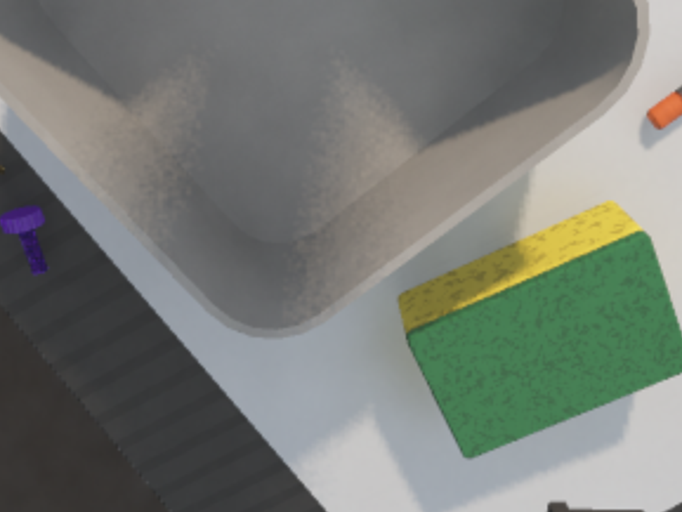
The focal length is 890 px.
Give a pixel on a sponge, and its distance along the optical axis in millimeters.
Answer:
(543, 329), 304 millimeters

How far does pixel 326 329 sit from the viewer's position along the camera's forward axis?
34.5 cm

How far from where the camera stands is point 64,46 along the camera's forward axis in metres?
0.295

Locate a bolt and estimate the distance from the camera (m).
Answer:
[29,239], 0.318 m

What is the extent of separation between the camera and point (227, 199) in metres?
0.322

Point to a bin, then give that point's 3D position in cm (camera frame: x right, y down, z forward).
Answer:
(293, 27), at (-1.6, -7.4, 30.3)

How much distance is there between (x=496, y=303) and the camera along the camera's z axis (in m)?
0.300

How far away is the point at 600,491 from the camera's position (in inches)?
14.83
